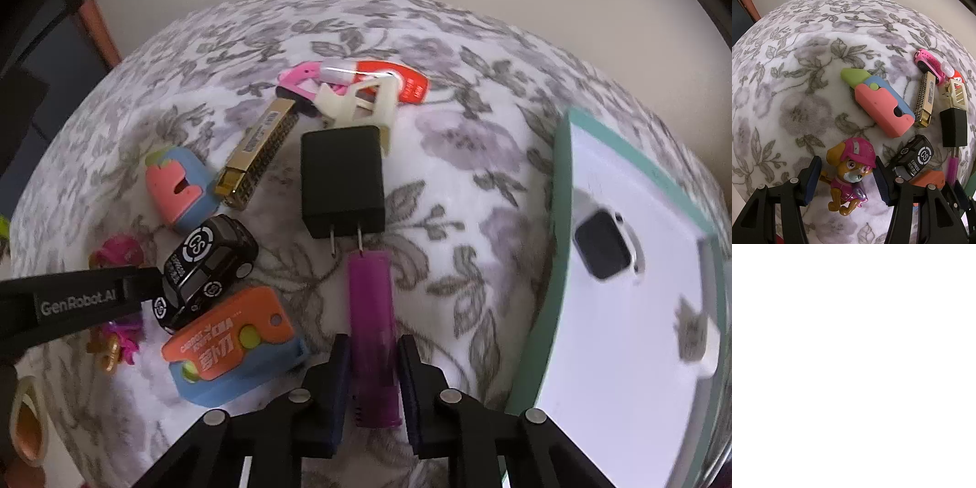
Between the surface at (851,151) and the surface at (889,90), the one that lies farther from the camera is the surface at (889,90).
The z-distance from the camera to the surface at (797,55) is 15.1 centimetres.
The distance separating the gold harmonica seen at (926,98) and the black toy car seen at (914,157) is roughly 7.0 centimetres.
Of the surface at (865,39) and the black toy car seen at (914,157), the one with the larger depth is the surface at (865,39).
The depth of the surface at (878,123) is 12.0 centimetres.
